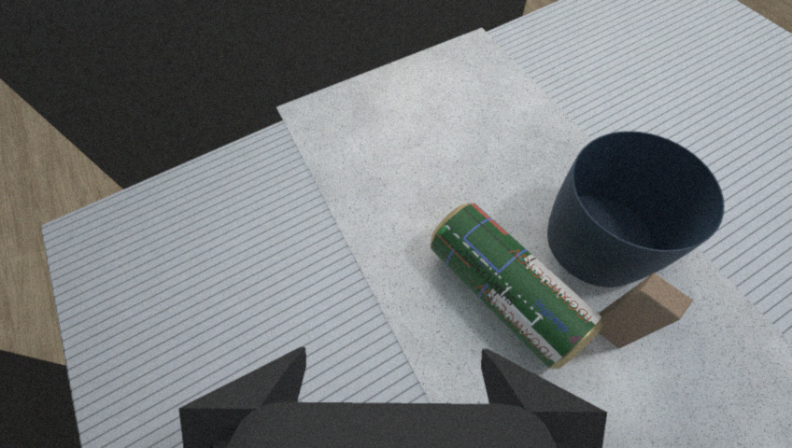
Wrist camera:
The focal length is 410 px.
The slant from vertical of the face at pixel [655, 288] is 90°.
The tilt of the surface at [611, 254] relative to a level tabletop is 89°.
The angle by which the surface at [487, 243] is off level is 3°.
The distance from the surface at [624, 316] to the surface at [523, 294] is 7.0 centimetres.
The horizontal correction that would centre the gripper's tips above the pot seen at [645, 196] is 21.6 centimetres.
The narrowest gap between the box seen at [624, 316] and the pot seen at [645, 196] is 1.5 centimetres.
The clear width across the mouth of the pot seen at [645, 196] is 9.9 centimetres.
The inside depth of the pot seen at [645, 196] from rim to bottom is 8.1 centimetres.
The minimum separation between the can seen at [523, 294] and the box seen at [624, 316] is 0.5 centimetres.
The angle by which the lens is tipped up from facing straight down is 29°.
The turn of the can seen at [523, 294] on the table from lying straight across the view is 50°.
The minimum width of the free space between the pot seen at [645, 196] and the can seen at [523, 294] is 2.4 centimetres.
